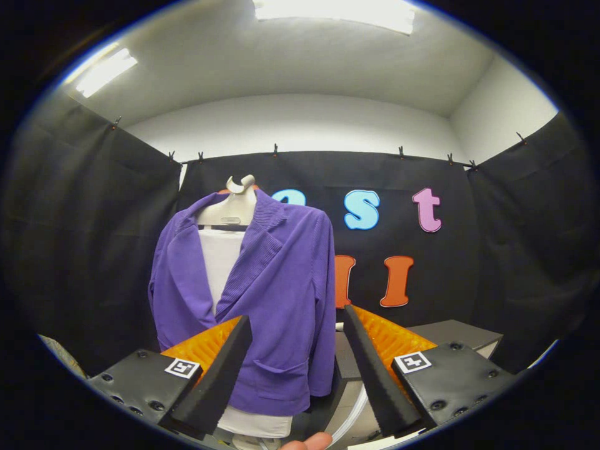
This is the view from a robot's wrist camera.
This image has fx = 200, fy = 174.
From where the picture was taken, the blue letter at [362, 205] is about 1.088 meters away.
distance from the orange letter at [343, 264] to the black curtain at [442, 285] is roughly 0.607 meters
